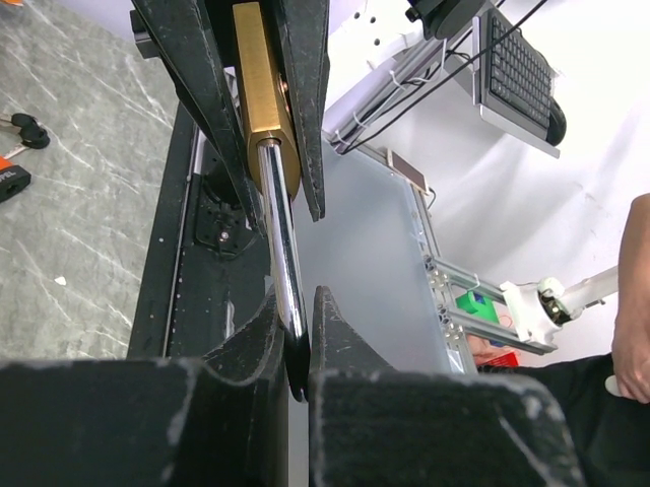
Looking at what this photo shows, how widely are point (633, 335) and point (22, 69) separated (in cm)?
100.9

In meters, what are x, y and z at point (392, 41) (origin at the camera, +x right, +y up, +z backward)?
(0.070, 0.210, -0.404)

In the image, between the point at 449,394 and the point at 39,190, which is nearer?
the point at 449,394

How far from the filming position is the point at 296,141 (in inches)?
5.17

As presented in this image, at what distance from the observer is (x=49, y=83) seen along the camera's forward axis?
0.483 metres

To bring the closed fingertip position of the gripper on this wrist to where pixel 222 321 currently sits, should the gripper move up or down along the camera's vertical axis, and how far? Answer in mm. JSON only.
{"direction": "down", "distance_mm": 70}

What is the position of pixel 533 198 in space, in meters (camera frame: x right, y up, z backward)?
(0.668, 0.152, -1.257)

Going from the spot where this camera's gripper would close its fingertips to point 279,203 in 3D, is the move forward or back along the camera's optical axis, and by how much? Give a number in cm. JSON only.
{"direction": "back", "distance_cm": 3.9}

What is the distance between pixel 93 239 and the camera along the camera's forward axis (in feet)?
1.378

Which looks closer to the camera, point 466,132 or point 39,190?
point 39,190

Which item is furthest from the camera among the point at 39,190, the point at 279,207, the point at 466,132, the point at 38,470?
the point at 466,132

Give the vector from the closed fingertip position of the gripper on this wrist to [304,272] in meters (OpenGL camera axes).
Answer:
(-0.023, -0.021, -0.442)

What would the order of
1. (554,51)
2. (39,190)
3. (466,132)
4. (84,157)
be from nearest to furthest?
1. (39,190)
2. (84,157)
3. (554,51)
4. (466,132)

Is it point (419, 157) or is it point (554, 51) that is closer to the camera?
point (554, 51)

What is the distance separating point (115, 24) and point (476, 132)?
82.7cm

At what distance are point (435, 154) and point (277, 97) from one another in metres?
1.020

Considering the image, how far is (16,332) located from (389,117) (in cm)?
69.6

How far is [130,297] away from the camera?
41.4 centimetres

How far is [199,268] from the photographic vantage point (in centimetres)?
48.2

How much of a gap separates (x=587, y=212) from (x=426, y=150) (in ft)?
2.311

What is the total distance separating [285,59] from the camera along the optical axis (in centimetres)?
11.9

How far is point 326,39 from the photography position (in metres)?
0.124

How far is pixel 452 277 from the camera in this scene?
0.857 m

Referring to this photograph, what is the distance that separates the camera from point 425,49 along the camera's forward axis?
0.696 metres

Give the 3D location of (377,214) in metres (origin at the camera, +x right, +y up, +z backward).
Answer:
(0.109, 0.064, -0.814)

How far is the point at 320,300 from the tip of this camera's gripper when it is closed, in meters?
0.028

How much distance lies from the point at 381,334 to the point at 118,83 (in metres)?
0.536
